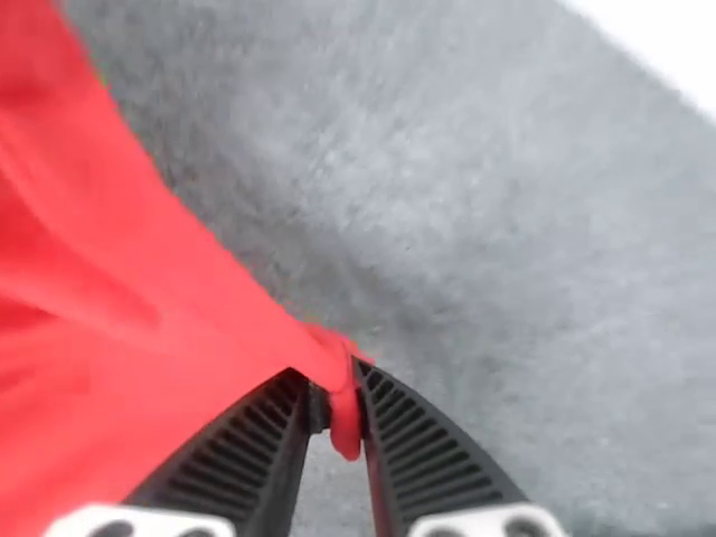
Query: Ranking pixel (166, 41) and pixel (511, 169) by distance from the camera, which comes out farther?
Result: Pixel (511, 169).
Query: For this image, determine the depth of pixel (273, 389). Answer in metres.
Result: Roughly 0.113 m.
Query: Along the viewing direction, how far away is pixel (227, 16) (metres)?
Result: Roughly 0.276 m.
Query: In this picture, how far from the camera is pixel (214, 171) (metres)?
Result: Roughly 0.265 m.
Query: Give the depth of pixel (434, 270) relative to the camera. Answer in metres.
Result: Roughly 0.298 m.
